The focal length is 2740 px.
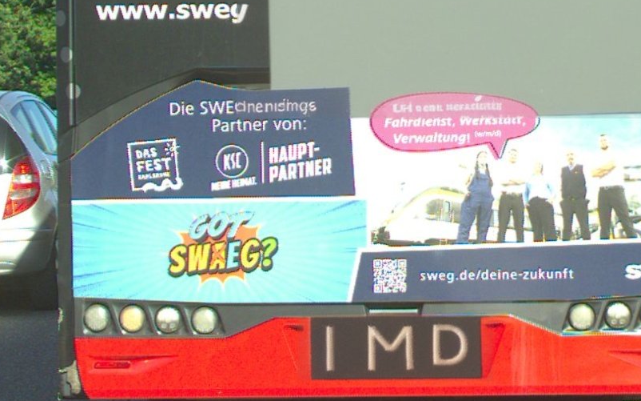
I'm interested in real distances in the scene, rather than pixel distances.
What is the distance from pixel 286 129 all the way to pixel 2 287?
9.64 m

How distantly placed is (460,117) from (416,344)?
89 centimetres

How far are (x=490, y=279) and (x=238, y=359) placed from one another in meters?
0.98

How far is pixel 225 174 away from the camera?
33.1 feet

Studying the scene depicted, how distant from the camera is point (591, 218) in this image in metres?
10.1

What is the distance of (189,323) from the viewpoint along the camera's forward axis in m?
10.2

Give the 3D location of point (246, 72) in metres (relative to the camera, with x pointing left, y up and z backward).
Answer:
(0.27, 0.47, -10.07)

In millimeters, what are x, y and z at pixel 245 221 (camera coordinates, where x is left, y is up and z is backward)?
(273, -74, -10091)

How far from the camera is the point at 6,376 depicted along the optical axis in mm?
15262

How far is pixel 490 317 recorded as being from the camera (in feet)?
33.1

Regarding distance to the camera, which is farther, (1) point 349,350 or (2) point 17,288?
(2) point 17,288

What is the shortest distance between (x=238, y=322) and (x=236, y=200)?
45 centimetres

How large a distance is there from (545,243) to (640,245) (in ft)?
1.16

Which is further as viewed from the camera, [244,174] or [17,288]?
[17,288]

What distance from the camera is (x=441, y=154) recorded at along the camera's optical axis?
34.5 ft

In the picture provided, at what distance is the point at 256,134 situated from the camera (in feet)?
33.2

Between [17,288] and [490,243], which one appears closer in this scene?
[490,243]

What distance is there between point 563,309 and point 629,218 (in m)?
0.41

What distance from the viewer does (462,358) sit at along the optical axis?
1017cm

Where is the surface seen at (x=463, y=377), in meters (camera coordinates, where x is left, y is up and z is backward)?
(-0.53, -0.65, -10.10)

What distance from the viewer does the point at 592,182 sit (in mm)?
10075
